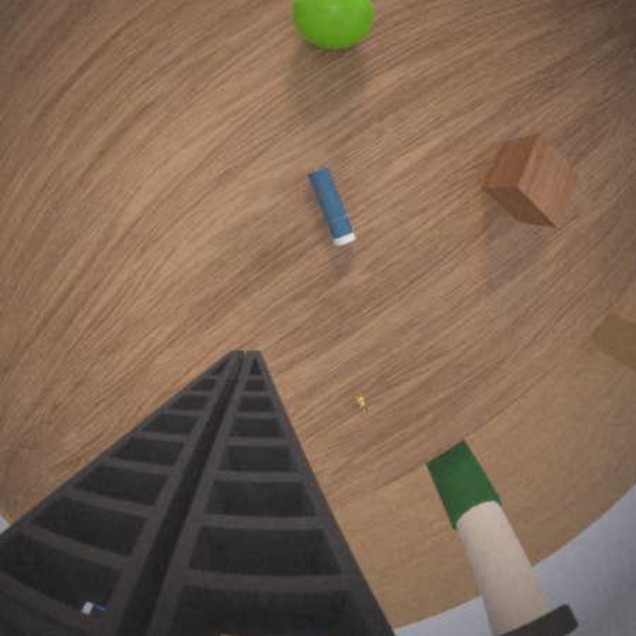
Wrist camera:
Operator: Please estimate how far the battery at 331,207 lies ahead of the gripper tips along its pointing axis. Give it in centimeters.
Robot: approximately 13.2 centimeters
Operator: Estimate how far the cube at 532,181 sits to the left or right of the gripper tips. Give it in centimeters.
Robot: 21.6 centimeters to the right
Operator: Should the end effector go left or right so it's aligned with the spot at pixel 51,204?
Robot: left
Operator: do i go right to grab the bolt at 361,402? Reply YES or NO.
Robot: YES
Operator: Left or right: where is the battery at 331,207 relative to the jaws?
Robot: right
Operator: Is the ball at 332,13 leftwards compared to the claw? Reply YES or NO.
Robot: NO
